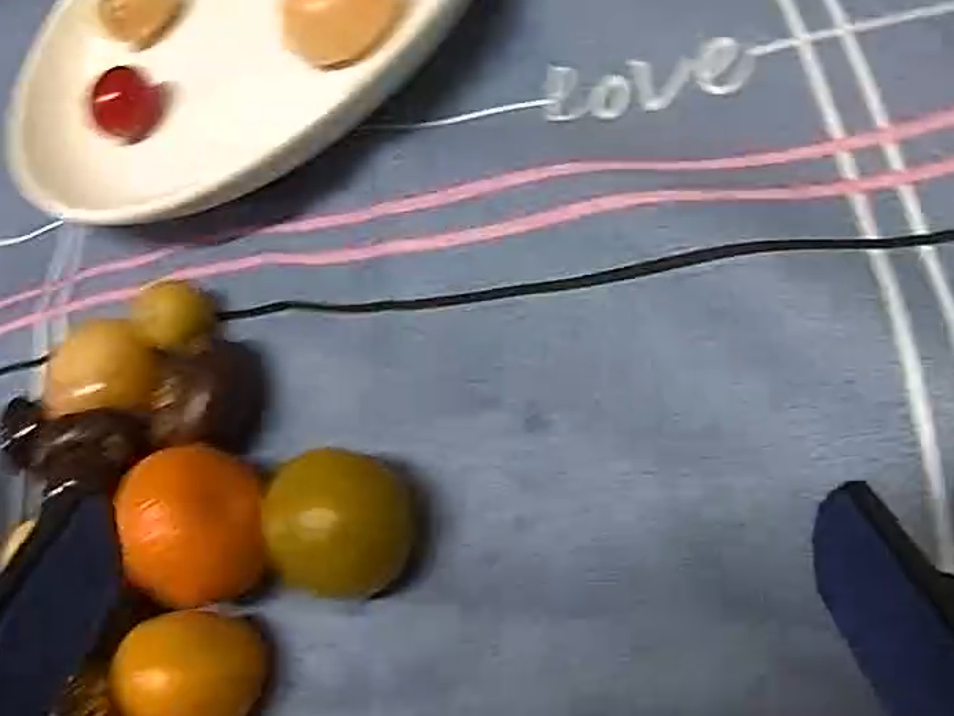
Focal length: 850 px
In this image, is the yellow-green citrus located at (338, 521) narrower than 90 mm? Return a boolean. true
